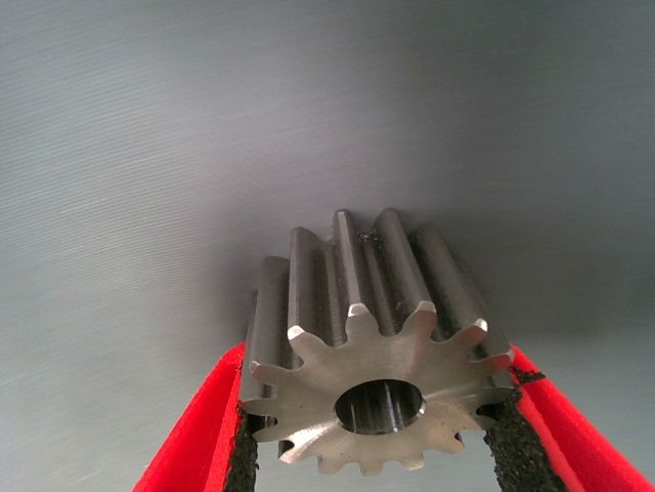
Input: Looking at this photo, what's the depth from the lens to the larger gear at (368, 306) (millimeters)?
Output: 60
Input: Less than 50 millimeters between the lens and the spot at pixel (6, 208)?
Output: No.
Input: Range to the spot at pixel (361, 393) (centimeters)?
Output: 7.9
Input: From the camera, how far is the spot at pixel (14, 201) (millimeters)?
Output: 74
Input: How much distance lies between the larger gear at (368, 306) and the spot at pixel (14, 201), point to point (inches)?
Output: 2.7
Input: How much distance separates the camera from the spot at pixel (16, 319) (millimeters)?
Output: 89
